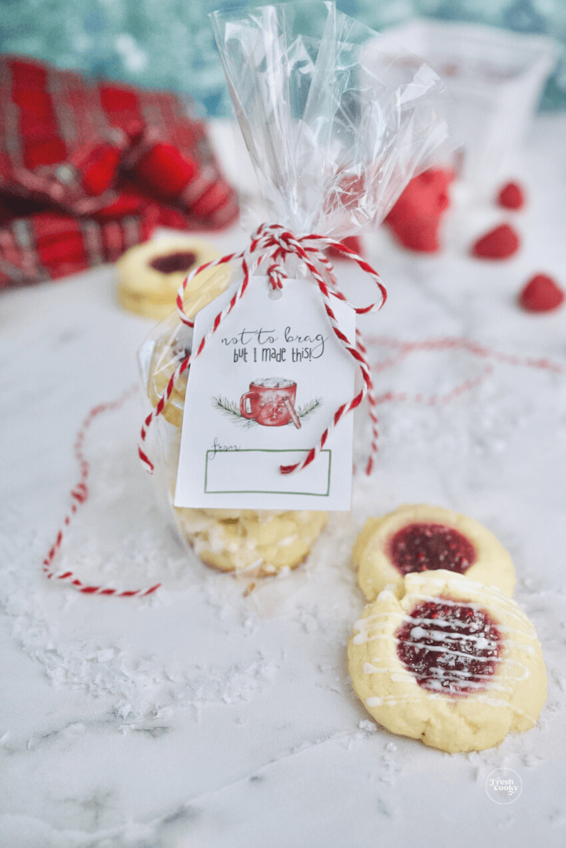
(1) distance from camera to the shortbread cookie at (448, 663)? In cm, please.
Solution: Around 26.0 cm.
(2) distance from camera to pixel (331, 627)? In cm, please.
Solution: Around 29.7 cm.
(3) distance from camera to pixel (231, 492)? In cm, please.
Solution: Around 27.9 cm.
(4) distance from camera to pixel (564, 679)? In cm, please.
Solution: Around 28.0 cm.
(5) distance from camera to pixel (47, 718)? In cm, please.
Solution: Around 27.2 cm.
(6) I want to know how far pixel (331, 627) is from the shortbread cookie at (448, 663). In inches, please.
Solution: Around 2.0 in.
